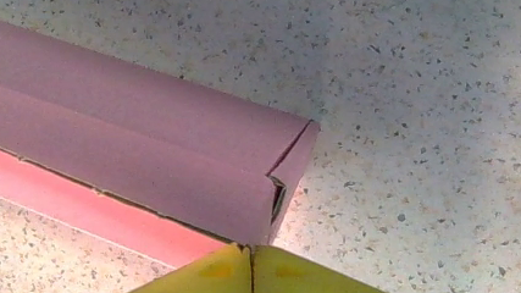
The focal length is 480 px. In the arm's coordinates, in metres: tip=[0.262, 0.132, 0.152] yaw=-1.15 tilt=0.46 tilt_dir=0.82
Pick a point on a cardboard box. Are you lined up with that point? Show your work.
Cardboard box: at (170, 167)
Going straight down, the gripper lands at: (310, 154)
Error right in the picture ≈ -0.024 m
Error up in the picture ≈ 0.016 m (measured in the arm's xy plane; from this camera angle, the point appears below the landing spot)
Picture right, in the arm's axes = (cos(yaw), sin(yaw)) = (cos(-1.15), sin(-1.15)) = (0.408, -0.913)
Picture up, in the arm's axes = (-sin(yaw), cos(yaw)) = (0.913, 0.408)
Move = error right × picture right + error up × picture up = -0.024 × (0.408, -0.913) + 0.016 × (0.913, 0.408) = (0.005, 0.028) m
Target = tip + move = (0.262, 0.132) + (0.005, 0.028) = (0.267, 0.160) m
Length of the move = √(0.005² + 0.028²) = 0.028 m
Lined up (within 0.02 m)? 0.028 ≥ 0.02, so no
